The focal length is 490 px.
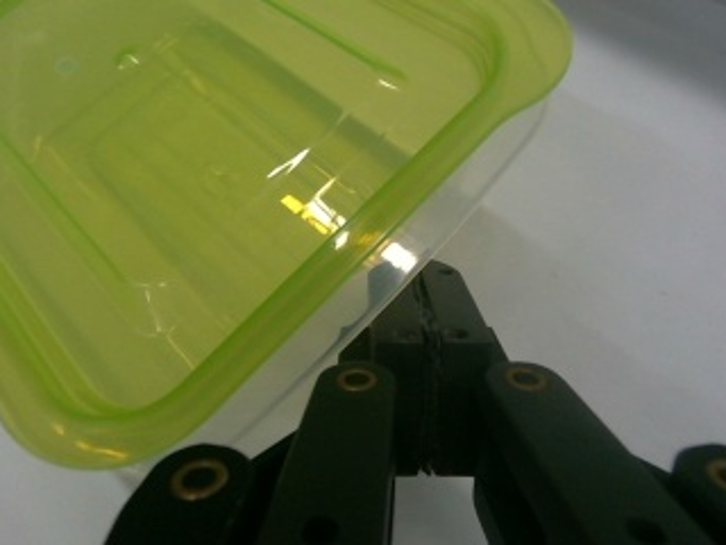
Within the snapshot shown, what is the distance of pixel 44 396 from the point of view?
11.8cm

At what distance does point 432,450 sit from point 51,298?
0.115m

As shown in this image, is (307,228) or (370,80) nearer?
(307,228)

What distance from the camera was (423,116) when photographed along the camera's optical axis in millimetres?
143

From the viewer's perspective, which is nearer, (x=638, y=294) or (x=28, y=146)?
(x=638, y=294)

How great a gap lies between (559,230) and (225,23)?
136mm

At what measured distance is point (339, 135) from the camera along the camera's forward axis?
146 millimetres

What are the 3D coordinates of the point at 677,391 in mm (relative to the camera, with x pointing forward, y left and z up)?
(113, -73, -28)

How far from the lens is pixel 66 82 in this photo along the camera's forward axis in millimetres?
177

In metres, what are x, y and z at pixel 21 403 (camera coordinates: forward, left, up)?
(0.118, 0.082, -0.031)

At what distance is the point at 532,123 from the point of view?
13.9 centimetres

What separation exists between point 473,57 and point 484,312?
0.268 ft

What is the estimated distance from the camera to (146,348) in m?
0.120

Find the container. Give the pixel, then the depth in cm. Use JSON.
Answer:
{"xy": [171, 191], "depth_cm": 14.7}

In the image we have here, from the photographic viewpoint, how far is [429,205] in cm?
12.3

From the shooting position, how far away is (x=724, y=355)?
0.114m

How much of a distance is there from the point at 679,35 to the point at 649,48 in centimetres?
1.0

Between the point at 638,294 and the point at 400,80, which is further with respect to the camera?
the point at 400,80
